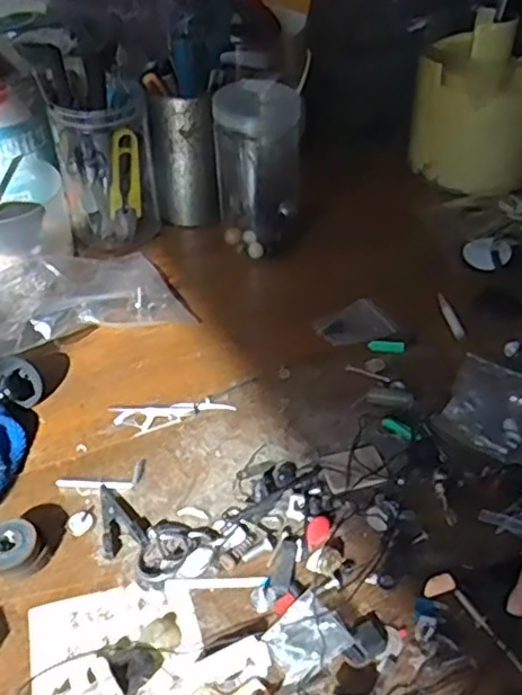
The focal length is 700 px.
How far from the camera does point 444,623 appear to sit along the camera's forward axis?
329 mm

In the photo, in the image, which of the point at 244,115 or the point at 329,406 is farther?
the point at 244,115

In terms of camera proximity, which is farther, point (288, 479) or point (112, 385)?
point (112, 385)

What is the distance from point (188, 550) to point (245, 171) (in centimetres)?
30.5

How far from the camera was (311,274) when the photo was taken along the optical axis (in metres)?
0.56

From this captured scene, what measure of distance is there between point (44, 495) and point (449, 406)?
247 mm

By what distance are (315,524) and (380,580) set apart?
4.5cm

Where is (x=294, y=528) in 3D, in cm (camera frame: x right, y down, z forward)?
(1.9, 9.9, 37.8)

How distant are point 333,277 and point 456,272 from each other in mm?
96

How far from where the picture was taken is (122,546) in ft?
1.22

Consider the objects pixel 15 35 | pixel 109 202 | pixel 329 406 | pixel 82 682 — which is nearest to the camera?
pixel 82 682

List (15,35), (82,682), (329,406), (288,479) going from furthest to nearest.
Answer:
1. (15,35)
2. (329,406)
3. (288,479)
4. (82,682)

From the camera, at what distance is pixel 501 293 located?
1.693ft

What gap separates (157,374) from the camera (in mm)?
476

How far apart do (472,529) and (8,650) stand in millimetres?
243

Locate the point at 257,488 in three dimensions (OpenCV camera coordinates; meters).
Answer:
(-0.002, 0.078, 0.381)

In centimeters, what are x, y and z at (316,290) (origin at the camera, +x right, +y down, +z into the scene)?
(4.3, -4.4, 54.0)

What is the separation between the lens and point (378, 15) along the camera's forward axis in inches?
29.05

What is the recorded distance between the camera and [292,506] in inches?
15.06

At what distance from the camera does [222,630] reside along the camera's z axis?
335 millimetres

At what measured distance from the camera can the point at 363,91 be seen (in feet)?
2.41

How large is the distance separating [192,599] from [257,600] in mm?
33

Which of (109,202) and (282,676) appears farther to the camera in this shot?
(109,202)
